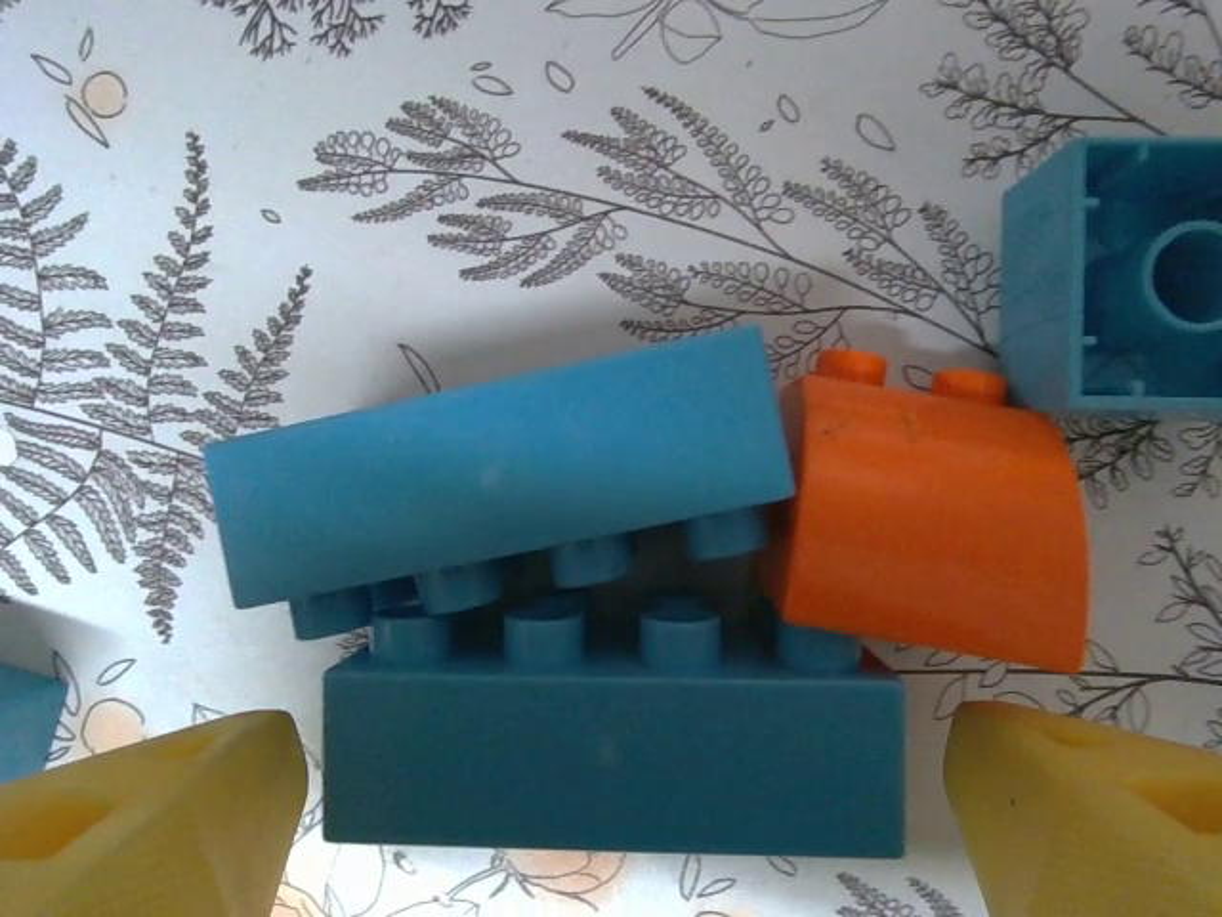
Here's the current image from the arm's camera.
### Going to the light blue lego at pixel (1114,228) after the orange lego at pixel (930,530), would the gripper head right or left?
right

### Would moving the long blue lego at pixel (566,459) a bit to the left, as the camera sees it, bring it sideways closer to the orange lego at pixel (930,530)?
no

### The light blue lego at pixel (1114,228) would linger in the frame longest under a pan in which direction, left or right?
right

